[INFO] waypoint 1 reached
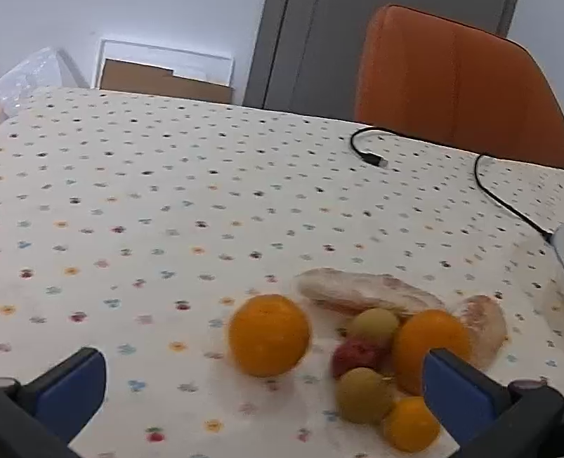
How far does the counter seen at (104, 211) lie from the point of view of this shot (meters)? Roughly 0.337 m.
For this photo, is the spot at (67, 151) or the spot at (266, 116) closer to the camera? The spot at (67, 151).
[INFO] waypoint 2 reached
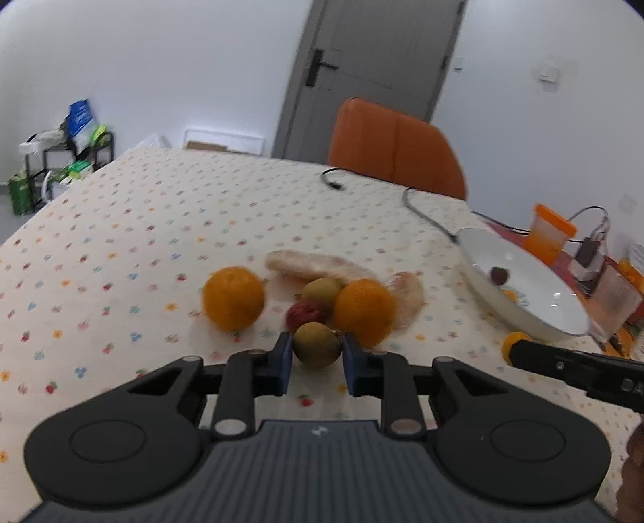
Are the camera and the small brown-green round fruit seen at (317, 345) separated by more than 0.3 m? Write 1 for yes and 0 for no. 0
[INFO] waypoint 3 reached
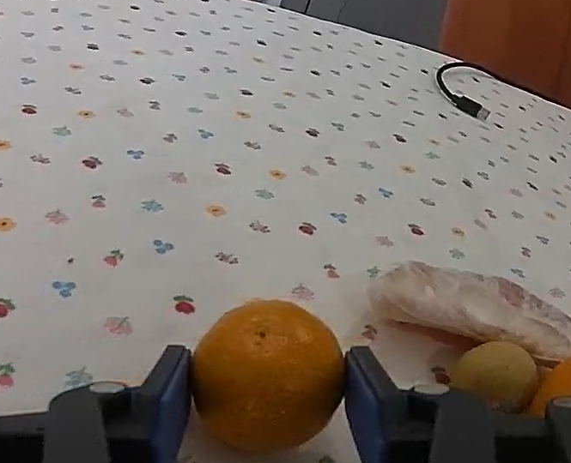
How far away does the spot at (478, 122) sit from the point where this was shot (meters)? Roughly 0.429 m.
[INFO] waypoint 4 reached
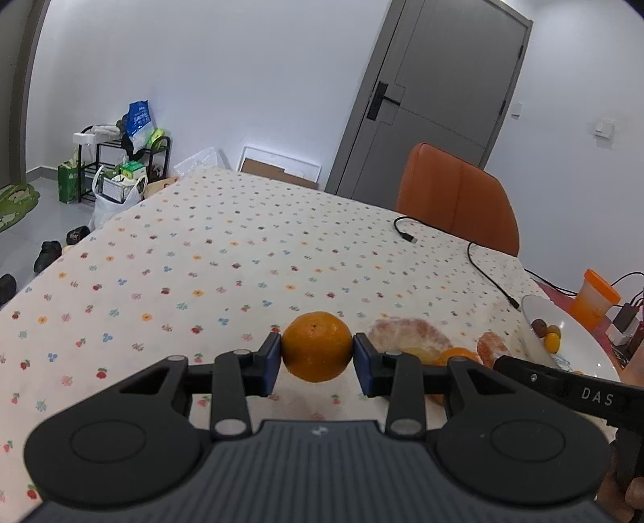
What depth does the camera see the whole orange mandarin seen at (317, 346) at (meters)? Roughly 0.133 m.
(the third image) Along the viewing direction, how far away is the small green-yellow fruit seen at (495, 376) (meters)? Roughly 0.186 m.
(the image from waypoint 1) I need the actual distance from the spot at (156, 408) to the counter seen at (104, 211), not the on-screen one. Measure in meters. Roughly 0.167 m.
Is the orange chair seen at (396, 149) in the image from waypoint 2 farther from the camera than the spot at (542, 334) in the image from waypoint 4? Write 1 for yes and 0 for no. 1
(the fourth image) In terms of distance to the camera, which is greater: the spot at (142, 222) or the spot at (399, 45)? The spot at (399, 45).
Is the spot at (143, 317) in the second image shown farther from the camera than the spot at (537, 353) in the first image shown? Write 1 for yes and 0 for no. 0
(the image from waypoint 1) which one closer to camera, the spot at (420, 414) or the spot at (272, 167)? The spot at (420, 414).
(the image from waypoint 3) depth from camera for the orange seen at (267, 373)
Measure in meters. Roughly 0.136 m.
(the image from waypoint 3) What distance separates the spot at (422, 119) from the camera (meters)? Roughly 0.394 m.
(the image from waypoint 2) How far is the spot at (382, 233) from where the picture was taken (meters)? Roughly 0.355 m.
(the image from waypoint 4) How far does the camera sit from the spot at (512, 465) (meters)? Roughly 0.041 m.
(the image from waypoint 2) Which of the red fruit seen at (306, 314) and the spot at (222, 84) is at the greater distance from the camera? The spot at (222, 84).
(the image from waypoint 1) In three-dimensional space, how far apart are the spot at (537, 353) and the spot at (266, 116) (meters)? Roughly 0.396 m.
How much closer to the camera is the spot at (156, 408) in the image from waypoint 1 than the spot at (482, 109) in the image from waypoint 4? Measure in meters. 1.207 m.
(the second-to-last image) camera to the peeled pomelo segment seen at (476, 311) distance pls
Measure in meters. Roughly 0.212 m.
